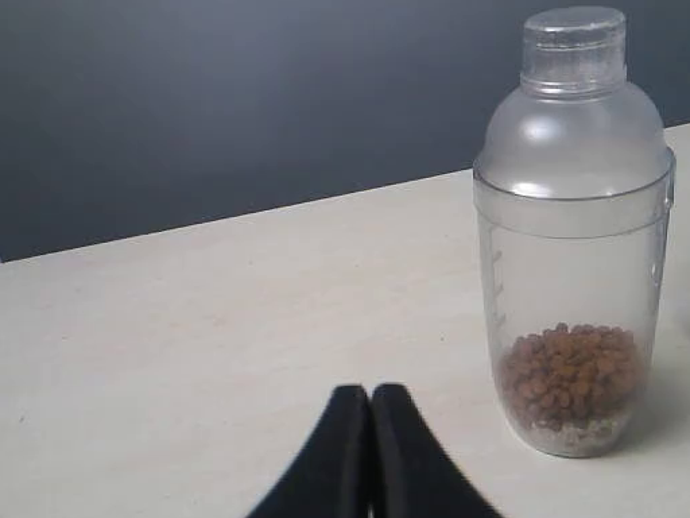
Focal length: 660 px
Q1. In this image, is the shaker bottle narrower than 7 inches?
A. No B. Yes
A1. B

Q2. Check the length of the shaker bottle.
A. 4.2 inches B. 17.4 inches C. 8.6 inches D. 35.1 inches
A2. C

